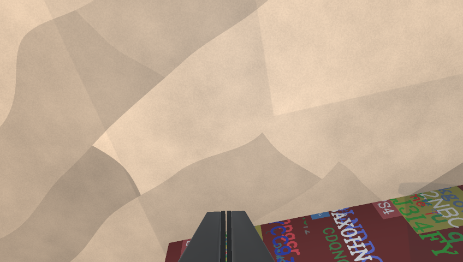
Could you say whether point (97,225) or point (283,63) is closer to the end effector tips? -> Point (283,63)
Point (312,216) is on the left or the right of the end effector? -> Right
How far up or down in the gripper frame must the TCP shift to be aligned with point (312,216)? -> Down 2.2 inches
